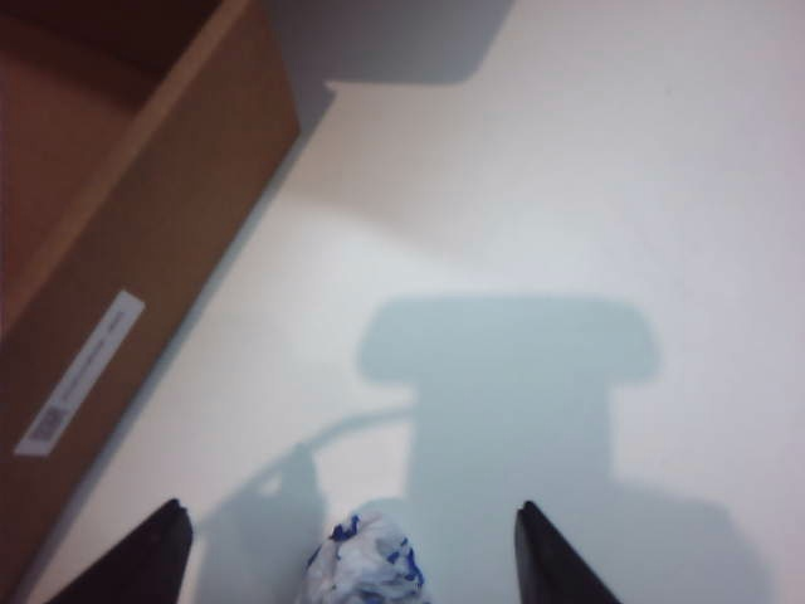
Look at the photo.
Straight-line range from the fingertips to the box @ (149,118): 3.7 inches.
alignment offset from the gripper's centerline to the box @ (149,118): Left 1.9 inches, up 2.0 inches.
